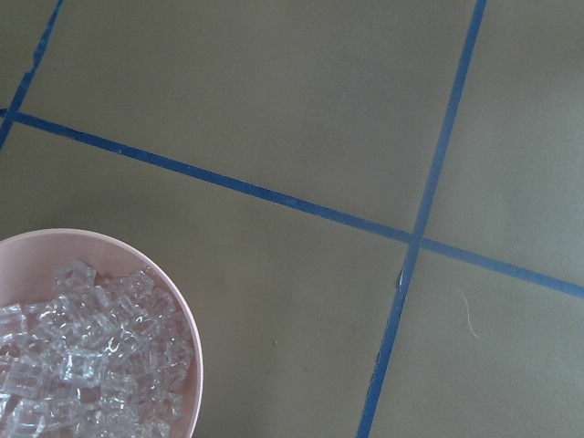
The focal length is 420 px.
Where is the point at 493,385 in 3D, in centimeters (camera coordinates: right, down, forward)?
(17.6, 14.8, 37.2)

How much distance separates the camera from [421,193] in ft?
1.304

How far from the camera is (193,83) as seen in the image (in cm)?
41.1

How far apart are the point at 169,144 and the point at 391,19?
0.255m

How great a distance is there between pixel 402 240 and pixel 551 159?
16.7cm

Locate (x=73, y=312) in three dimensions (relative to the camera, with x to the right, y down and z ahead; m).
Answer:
(-0.174, 0.075, 0.334)

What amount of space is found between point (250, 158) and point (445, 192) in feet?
0.614

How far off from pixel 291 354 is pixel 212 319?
3.03 inches

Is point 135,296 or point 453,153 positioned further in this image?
point 453,153

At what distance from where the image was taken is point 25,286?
0.337 m

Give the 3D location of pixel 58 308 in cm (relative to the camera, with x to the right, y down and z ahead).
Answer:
(-18.6, 7.3, 33.5)

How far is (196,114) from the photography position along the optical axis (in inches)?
16.01

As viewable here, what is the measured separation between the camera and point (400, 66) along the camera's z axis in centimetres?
41.8

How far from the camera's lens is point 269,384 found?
1.210ft

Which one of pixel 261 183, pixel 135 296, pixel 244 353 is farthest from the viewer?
pixel 261 183

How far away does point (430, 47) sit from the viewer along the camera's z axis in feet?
1.383

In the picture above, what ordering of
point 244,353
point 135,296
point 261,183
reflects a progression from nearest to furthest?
point 135,296 → point 244,353 → point 261,183

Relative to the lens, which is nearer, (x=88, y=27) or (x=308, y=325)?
(x=308, y=325)

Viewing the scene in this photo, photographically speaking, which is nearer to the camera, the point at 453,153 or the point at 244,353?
the point at 244,353

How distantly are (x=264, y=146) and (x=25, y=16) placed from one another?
276mm

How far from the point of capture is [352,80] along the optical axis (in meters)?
0.414

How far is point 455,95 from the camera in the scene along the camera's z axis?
414 millimetres

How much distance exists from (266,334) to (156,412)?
107 millimetres
